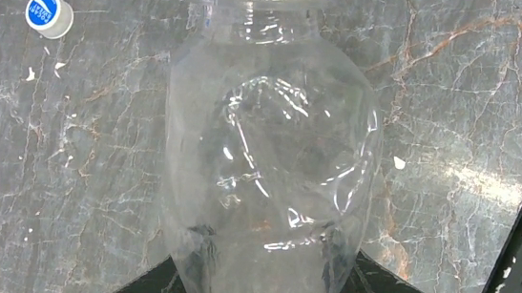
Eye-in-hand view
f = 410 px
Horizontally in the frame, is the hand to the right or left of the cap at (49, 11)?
right
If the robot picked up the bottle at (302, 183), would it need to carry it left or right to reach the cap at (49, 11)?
left
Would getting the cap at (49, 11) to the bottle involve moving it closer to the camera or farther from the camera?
closer
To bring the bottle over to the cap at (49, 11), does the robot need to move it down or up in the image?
up
